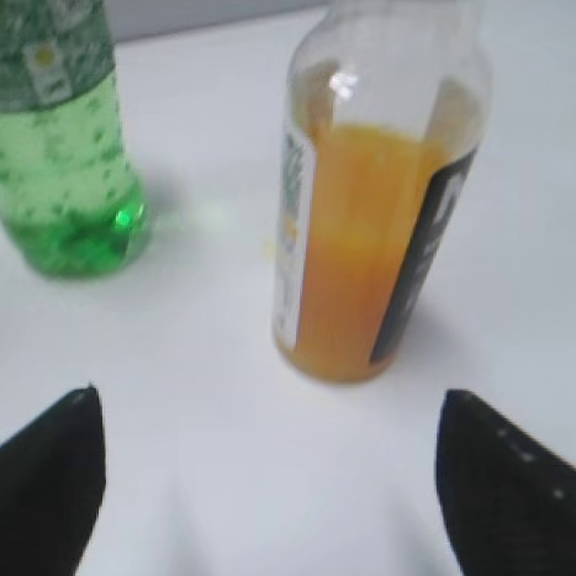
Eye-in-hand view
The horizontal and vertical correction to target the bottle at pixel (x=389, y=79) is 2.7 centimeters right and 6.5 centimeters up.
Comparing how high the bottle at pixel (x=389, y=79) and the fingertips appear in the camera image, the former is higher.
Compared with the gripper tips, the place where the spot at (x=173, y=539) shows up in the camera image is lower.
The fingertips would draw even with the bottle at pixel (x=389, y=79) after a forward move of 4.5 centimeters.
